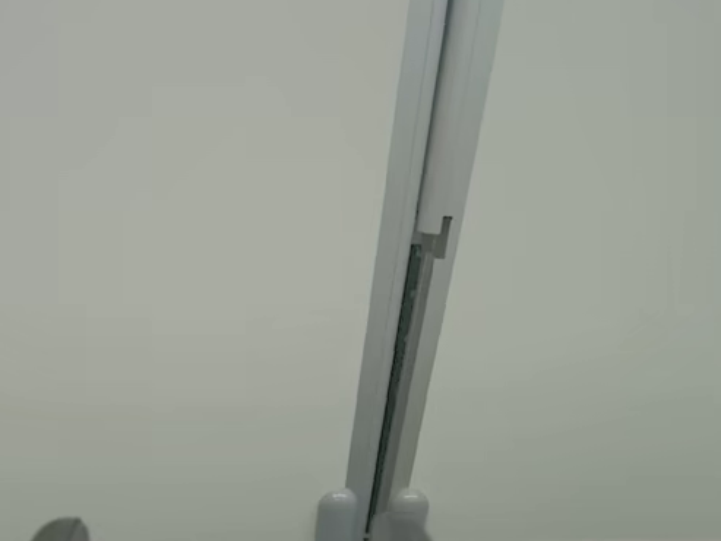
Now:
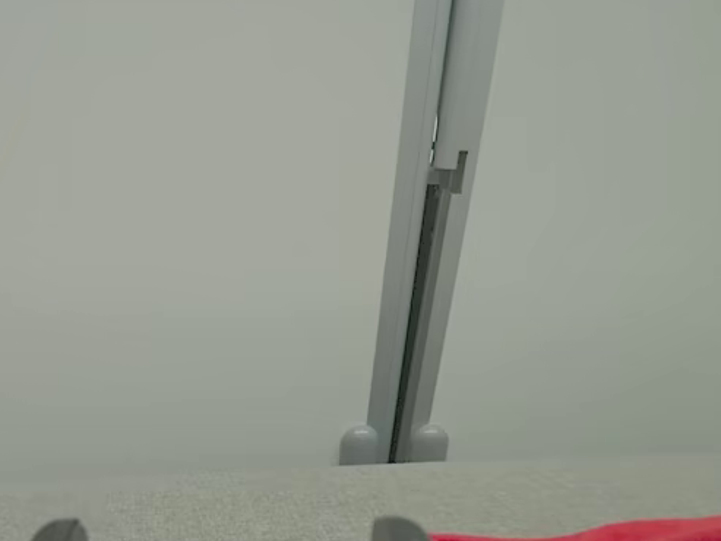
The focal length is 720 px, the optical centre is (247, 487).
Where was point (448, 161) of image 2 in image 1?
[431, 226]
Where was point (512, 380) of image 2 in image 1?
[494, 446]
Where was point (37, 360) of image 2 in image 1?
[2, 416]
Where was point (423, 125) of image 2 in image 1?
[408, 189]
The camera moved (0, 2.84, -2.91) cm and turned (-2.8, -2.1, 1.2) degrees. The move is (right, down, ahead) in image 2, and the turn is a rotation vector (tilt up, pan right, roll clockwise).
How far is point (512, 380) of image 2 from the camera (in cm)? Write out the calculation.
Match in image 1: (494, 446)
Lens distortion: small
Without the rotation = (494, 446) rotated by (2.8, 2.1, -1.2) degrees = (524, 404)
Disparity in y = 404 - 380 = 24 px
Pixels from centre = 404 - 487 = -83 px
Depth = (focal length · move down - pixels from centre · move ahead) / disparity = (720 · 2.84 - (-83) · (-2.91)) / 24 = (2044.8 - 241.53) / 24 = 1803.27 / 24 = 75.1 cm
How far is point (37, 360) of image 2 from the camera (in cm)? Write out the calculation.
Match in image 1: (2, 416)
Lens distortion: small
Without the rotation = (2, 416) rotated by (2.8, 2.1, -1.2) degrees = (28, 386)
Disparity in y = 386 - 360 = 26 px
Pixels from centre = 386 - 487 = -101 px
Depth = (focal length · move down - pixels from centre · move ahead) / disparity = (720 · 2.84 - (-101) · (-2.91)) / 26 = (2044.8 - 293.91) / 26 = 1750.89 / 26 = 67.3 cm
